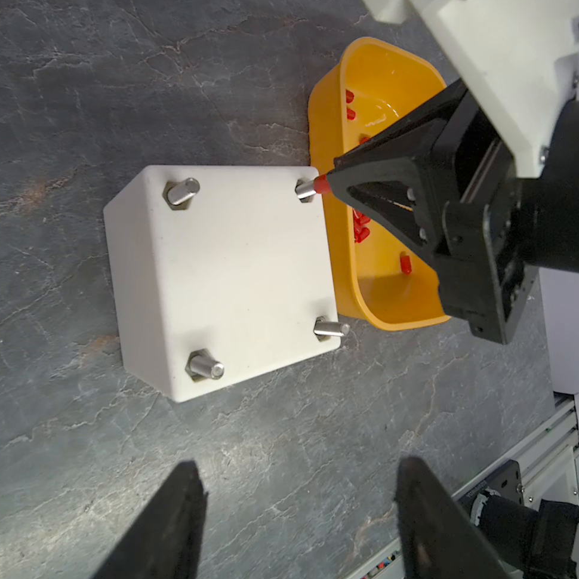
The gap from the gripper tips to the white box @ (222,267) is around 5.0 inches.
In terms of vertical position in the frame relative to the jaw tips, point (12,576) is further down.
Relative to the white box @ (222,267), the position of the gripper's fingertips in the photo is lower.
